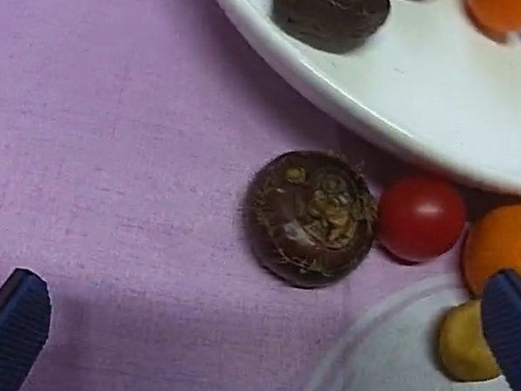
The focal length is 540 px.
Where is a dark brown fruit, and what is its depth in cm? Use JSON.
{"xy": [308, 208], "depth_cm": 15.5}
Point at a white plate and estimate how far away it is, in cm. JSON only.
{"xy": [469, 105], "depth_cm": 22.5}
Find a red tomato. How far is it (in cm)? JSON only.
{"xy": [420, 213], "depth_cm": 16.4}
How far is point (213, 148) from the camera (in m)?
0.178
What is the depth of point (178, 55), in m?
0.194
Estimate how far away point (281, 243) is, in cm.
14.9
